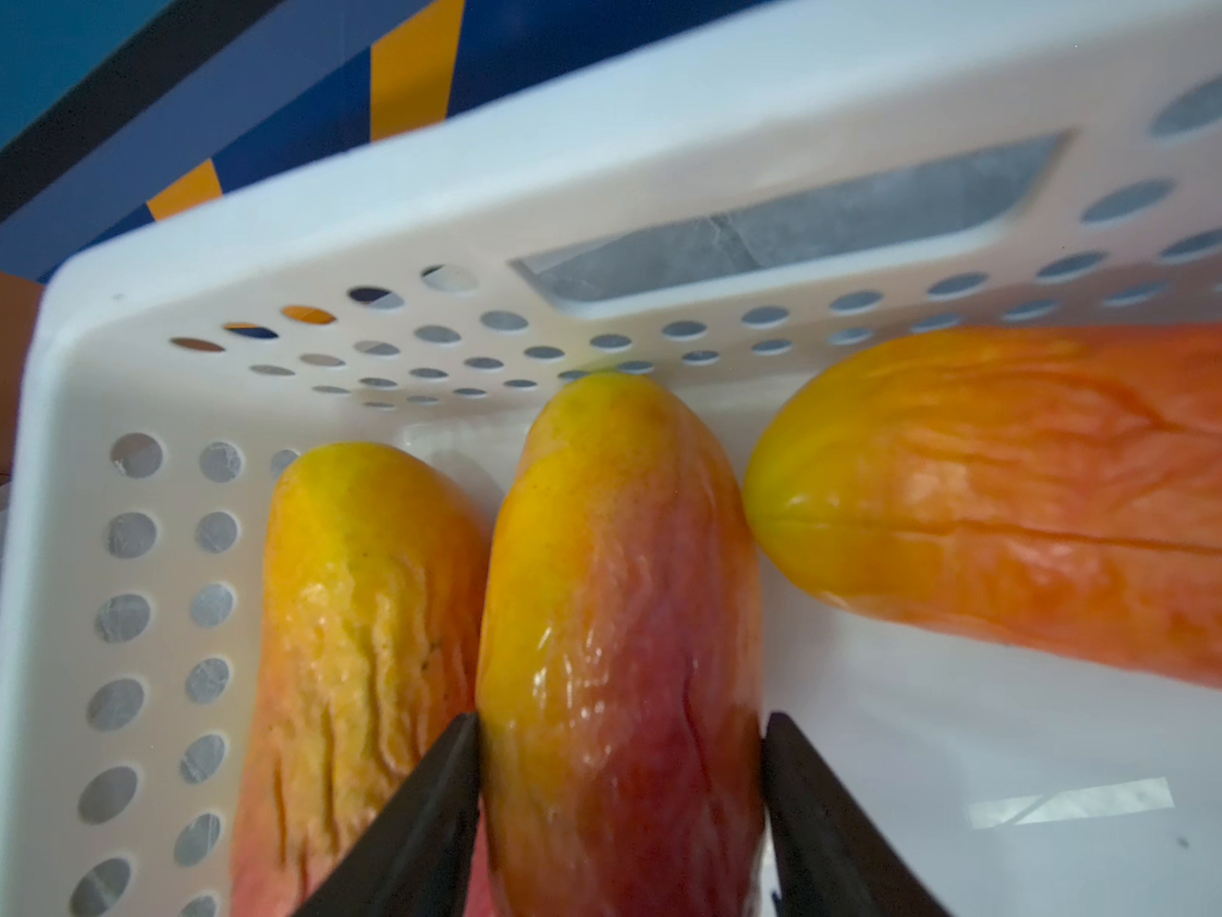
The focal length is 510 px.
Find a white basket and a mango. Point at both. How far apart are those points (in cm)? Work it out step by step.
White basket: at (977, 740), depth ~ 10.6 cm
Mango: at (620, 632), depth ~ 7.6 cm
Gap across the image ~ 8.0 cm
Depth gap = 10.6 - 7.6 = 3.0 cm
Total distance = sqrt(gap across the image**2 + depth gap**2) = sqrt(8.0**2 + 3.0**2) = 8.5 cm
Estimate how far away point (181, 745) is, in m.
0.104
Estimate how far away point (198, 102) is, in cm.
12.9
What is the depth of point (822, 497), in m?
0.079
